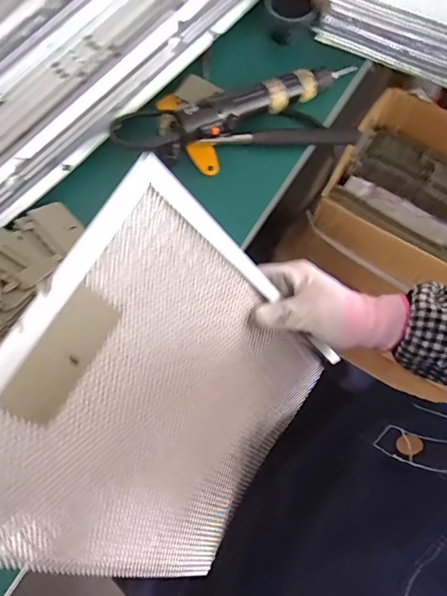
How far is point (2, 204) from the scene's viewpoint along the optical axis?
466 mm

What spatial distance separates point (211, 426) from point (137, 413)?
86mm

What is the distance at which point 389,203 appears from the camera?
30.30 inches

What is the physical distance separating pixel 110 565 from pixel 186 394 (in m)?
0.14

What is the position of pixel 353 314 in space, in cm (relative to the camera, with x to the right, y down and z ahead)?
(12.0, 1.6, 39.9)

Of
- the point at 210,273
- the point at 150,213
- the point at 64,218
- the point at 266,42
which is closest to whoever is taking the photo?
the point at 150,213

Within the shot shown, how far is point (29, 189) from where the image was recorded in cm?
47.4

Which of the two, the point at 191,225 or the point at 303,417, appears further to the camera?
the point at 303,417

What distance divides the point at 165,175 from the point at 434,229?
2.114 ft

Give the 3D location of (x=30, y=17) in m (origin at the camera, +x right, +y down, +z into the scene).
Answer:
(-0.207, -0.302, 0.455)

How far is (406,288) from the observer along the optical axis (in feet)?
2.13

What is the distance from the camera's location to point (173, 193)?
28.7 cm

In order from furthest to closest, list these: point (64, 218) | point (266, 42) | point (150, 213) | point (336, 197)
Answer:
point (336, 197), point (266, 42), point (64, 218), point (150, 213)

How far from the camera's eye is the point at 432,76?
1.821ft

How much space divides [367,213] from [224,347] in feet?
1.44

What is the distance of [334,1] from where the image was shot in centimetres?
51.4

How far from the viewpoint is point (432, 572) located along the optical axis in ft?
0.68

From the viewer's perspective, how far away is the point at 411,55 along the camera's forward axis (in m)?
0.54

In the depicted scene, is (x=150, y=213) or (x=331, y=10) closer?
(x=150, y=213)

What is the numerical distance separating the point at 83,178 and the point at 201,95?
185 mm

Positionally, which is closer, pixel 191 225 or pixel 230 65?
pixel 191 225

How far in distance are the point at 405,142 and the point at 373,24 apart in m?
0.28

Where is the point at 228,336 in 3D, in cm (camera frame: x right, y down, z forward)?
(0.4, 3.5, 38.1)
